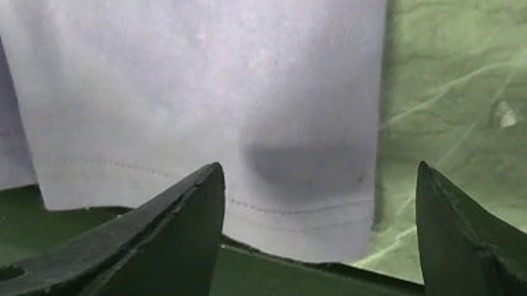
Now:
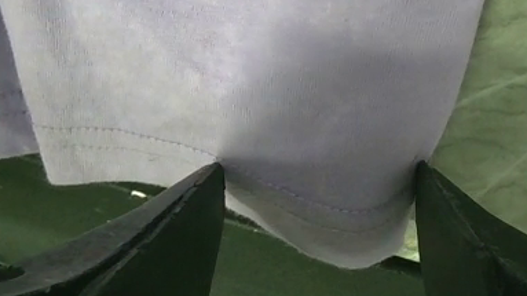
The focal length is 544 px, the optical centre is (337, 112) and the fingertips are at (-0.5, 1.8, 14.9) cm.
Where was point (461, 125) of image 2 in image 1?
[383, 146]
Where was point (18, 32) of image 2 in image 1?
[22, 82]
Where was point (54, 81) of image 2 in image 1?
[50, 122]
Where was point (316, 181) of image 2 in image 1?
[267, 193]
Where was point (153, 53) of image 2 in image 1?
[131, 95]
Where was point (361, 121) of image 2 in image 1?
[296, 142]
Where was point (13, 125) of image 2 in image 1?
[16, 160]
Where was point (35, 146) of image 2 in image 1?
[34, 177]
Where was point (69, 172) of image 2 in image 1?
[63, 199]
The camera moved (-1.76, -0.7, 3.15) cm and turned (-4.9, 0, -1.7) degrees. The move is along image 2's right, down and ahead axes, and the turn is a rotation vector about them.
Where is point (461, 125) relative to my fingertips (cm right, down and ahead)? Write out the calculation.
In image 1: (383, 146)
Lens distortion: small
Corrected for the turn = (383, 146) rotated by (4.9, 0, 1.7) degrees = (383, 101)
Disparity in x = 383 - 461 = -78 px
Pixels from centre = 383 - 337 = 46 px
Depth = (focal length · move right - pixels from centre · move ahead) / disparity = (544 · (-1.76) - 46 · 3.15) / (-78) = (-957.44 - 144.9) / (-78) = -1102.34 / (-78) = 14.1 cm
Right of the camera = (x - centre x) · depth / focal length = (461 - 337) · 14.1 / 544 = 3.2 cm
Down from the camera = (y - centre y) · depth / focal length = (125 - 112) · 14.1 / 544 = 0.3 cm
From the fingertips = (right, down, depth) - fingertips = (3.2, 0.3, 14.1) - (-0.5, 1.8, 14.9) = (3.7, -1.5, -0.8) cm
Between the fingers? maybe
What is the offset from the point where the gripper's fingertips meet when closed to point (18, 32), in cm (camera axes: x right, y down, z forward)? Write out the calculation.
In image 1: (22, 82)
Lens distortion: small
Corrected for the turn = (22, 82) rotated by (4.9, 0, 1.7) degrees = (21, 26)
Disparity in y = 26 - 32 = -6 px, too small to triangulate
Estimated depth ≈ 14.3 cm
Right of the camera = (x - centre x) · depth / focal length = (18 - 337) · 14.3 / 544 = -8.4 cm
Down from the camera = (y - centre y) · depth / focal length = (32 - 112) · 14.3 / 544 = -2.1 cm
From the fingertips = (right, down, depth) - fingertips = (-8.4, -2.1, 14.3) - (-0.5, 1.8, 14.9) = (-7.9, -3.9, -0.6) cm
Between the fingers? no
